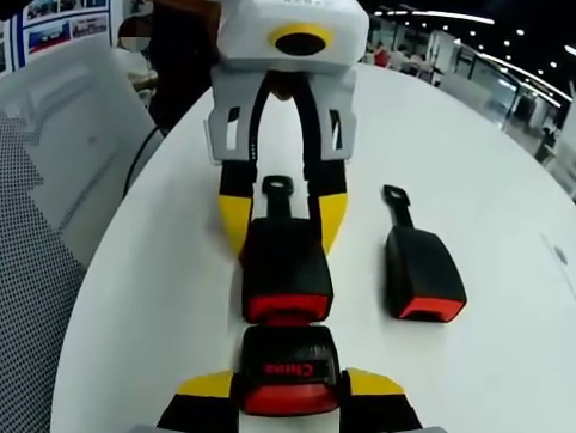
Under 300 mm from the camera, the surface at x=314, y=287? yep
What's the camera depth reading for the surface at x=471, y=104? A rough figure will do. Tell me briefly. Estimated at 1046 mm.
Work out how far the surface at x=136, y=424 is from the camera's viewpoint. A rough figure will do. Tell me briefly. Around 87 mm.
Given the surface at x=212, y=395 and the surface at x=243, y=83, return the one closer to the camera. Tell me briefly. Closer: the surface at x=212, y=395
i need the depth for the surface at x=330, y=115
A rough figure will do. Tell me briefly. Maybe 160 mm.
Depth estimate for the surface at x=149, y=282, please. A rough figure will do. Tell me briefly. Close to 160 mm.
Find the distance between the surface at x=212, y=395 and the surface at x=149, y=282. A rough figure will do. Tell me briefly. It's about 116 mm.
